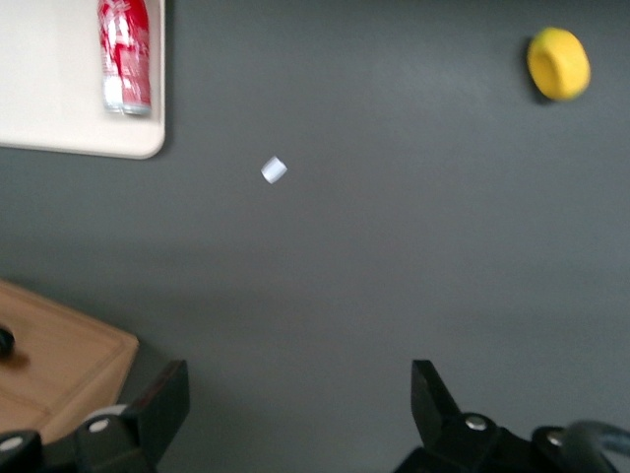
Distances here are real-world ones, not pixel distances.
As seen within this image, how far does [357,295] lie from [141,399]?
441 mm

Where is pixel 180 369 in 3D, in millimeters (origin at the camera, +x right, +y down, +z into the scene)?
(-50, 47, 136)

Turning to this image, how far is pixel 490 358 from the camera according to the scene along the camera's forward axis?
56.5cm

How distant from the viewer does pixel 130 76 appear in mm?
448

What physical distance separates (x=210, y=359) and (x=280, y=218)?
0.236 m

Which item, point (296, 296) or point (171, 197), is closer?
point (171, 197)

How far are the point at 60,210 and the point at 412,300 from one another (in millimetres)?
499

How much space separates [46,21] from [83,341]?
0.400m

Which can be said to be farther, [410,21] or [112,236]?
[112,236]

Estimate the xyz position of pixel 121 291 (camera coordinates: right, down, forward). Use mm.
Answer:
(-279, 76, 531)

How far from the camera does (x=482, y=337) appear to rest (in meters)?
0.557

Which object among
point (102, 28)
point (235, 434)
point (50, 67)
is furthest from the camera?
point (235, 434)

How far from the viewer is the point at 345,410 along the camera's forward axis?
0.580 metres

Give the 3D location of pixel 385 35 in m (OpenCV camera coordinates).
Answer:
(0.081, -0.248, 0.465)

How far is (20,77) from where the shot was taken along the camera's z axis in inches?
18.49

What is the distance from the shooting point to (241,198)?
0.505 m

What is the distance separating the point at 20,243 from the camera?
514 millimetres

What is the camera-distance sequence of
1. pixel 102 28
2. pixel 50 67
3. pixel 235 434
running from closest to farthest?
pixel 102 28 < pixel 50 67 < pixel 235 434

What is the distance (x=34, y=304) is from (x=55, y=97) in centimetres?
27.4

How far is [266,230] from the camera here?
0.515 m

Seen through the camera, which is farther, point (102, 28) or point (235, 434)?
point (235, 434)

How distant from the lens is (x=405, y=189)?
1.662 ft

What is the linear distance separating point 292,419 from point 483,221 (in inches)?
16.05
